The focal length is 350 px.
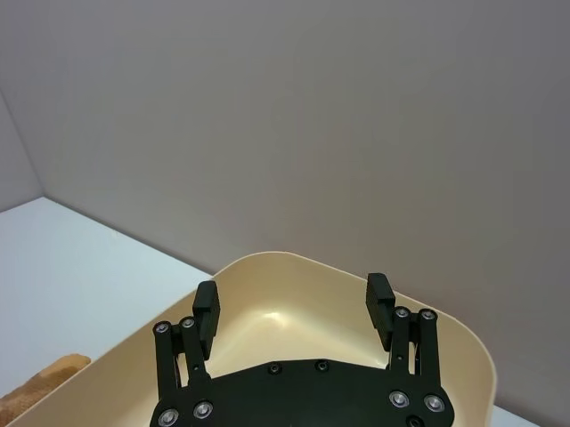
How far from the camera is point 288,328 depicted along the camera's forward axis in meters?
0.37

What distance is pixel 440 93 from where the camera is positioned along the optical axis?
0.692 feet

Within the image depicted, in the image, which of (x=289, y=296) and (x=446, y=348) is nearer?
(x=446, y=348)

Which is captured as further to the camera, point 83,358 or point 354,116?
point 83,358

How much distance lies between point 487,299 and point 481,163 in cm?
10.8

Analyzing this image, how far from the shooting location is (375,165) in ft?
0.85

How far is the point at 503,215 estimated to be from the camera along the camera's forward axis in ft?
0.73

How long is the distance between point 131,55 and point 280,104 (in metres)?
0.19

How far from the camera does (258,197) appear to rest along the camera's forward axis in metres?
0.35

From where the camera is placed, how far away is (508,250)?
0.760 ft

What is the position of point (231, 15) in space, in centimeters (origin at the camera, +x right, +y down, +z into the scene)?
(-4.1, -15.4, 27.0)

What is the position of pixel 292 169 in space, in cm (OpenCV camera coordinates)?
(0.8, -3.9, 30.9)

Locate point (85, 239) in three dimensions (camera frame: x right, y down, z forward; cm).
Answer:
(-32.0, 4.2, 56.3)

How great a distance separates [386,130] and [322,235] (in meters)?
0.12

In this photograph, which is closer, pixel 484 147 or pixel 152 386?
pixel 484 147

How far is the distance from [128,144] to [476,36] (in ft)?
1.30

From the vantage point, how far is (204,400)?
10.6 centimetres

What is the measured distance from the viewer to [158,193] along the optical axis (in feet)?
1.51

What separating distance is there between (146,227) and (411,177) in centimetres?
40.9

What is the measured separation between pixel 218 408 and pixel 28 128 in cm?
68.3

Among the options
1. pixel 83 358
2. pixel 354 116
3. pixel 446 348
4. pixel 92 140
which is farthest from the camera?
pixel 92 140

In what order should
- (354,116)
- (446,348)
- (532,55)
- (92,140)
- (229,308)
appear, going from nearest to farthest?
1. (532,55)
2. (354,116)
3. (446,348)
4. (229,308)
5. (92,140)

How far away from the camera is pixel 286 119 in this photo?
0.940ft
